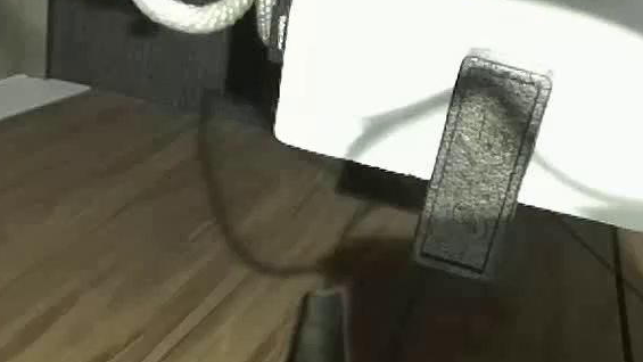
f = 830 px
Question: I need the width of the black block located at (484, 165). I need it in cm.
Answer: 4.8

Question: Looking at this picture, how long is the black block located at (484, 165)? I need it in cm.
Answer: 11.9

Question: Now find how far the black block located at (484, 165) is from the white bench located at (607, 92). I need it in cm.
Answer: 7.8

